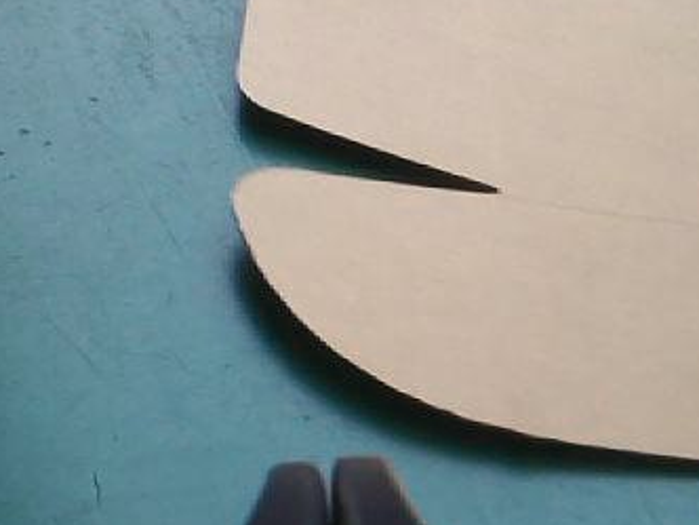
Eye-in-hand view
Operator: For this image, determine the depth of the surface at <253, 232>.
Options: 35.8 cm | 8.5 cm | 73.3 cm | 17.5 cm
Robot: 35.8 cm
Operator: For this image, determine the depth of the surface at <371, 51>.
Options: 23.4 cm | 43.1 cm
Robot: 43.1 cm
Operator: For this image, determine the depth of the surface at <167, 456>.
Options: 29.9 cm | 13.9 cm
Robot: 29.9 cm
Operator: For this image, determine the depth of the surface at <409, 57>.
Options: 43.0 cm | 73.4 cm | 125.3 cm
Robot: 43.0 cm
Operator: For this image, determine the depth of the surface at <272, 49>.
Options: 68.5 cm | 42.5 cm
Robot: 42.5 cm
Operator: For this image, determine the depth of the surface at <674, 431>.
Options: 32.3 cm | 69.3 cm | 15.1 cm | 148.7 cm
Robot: 32.3 cm
